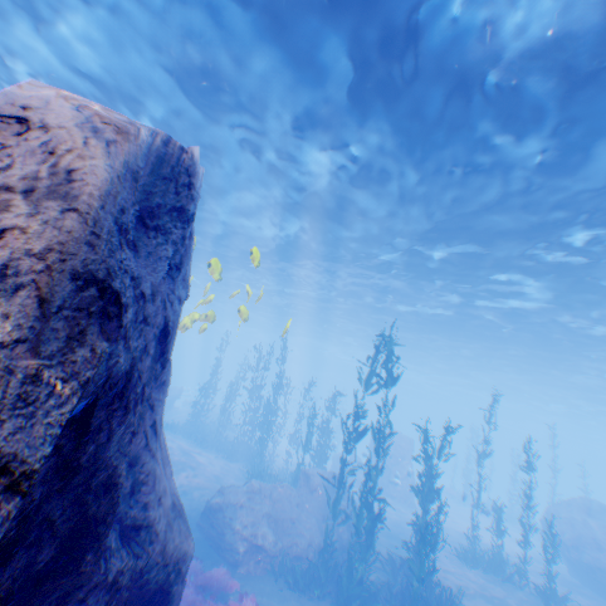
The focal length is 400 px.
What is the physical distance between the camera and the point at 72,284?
2.07 m

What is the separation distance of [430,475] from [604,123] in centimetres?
1195

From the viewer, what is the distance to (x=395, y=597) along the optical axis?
14156 mm

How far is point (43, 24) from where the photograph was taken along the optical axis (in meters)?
11.4

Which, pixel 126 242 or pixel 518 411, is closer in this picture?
pixel 126 242

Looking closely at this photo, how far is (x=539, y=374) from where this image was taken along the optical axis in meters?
38.5

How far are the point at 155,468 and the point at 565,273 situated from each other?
1955 cm

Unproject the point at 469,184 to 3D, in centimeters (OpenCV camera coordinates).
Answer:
(579, -424, 1410)

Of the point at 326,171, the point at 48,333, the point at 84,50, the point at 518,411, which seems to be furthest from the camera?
the point at 518,411

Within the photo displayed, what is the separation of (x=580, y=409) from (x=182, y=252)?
57.0 meters

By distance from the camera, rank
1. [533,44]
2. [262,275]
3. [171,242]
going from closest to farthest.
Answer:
[171,242] < [533,44] < [262,275]

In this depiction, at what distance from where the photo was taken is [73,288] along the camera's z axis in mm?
2084

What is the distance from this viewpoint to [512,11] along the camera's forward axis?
812 centimetres

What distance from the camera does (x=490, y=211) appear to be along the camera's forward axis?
15.4m

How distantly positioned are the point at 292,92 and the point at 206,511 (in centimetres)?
1529

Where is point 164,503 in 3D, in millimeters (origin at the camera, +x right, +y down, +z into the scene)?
(-1664, 2340, 4937)

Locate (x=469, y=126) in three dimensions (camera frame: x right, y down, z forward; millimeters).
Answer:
(4789, -5165, 11484)

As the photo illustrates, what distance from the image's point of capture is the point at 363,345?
4841 cm

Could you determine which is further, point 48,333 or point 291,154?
point 291,154

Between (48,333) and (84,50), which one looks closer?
(48,333)

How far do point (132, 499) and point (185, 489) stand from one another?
15.2 meters

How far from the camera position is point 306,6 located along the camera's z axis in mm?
8968

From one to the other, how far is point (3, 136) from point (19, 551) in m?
2.58
